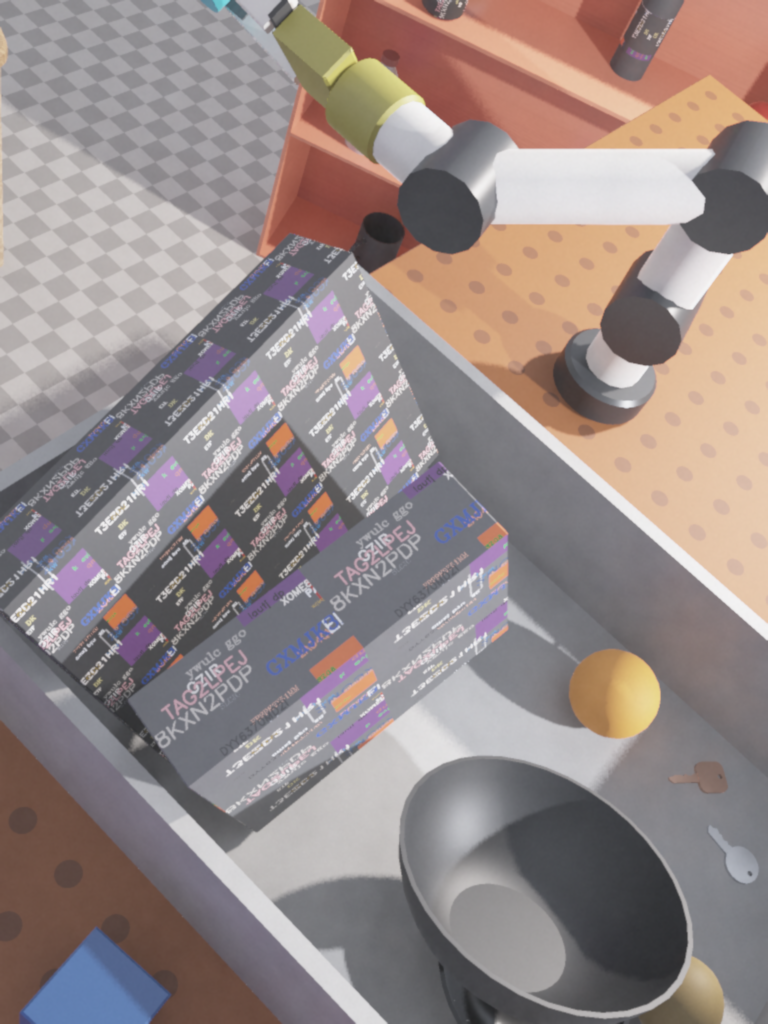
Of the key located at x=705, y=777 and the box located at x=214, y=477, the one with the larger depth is the key.
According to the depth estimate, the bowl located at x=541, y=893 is twenty-seven inches from the camera.
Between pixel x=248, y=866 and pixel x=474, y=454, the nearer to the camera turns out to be pixel x=248, y=866.
